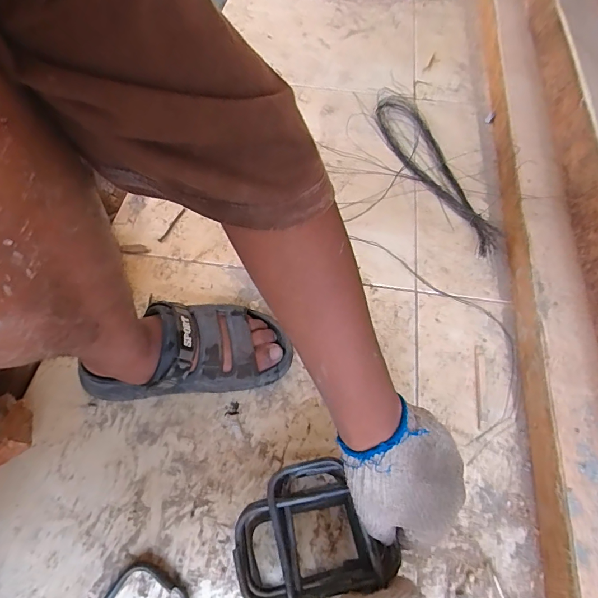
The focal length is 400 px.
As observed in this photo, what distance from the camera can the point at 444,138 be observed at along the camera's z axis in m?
0.82

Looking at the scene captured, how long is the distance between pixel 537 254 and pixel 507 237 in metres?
0.09

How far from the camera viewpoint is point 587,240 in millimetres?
523

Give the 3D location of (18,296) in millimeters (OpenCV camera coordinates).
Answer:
(-133, -1, 189)

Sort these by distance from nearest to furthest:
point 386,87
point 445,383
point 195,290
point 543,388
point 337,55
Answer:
point 543,388
point 445,383
point 195,290
point 386,87
point 337,55

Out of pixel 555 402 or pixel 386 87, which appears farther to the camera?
pixel 386 87

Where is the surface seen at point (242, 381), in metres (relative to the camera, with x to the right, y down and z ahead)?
(-0.071, 0.102, 0.497)

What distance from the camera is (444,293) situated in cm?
60.5

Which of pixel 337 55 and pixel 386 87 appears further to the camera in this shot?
pixel 337 55

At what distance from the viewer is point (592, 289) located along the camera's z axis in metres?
0.49

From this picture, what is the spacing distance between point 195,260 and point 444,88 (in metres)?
0.67

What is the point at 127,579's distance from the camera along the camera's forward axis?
0.41m

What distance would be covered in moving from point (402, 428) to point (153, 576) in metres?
0.32

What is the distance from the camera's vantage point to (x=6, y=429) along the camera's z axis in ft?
1.44

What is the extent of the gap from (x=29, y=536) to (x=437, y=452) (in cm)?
43.8

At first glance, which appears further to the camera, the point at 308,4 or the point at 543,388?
the point at 308,4

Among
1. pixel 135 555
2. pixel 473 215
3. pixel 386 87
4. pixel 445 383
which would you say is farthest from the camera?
pixel 386 87

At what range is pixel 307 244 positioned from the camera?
24.8 centimetres

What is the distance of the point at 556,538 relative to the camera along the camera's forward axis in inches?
15.95

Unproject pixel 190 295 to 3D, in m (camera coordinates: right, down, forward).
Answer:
(-0.162, -0.005, 0.590)

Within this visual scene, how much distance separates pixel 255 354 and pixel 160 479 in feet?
0.58

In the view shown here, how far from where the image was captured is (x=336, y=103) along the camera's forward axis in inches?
31.47

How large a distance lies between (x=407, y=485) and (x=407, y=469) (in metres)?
0.01
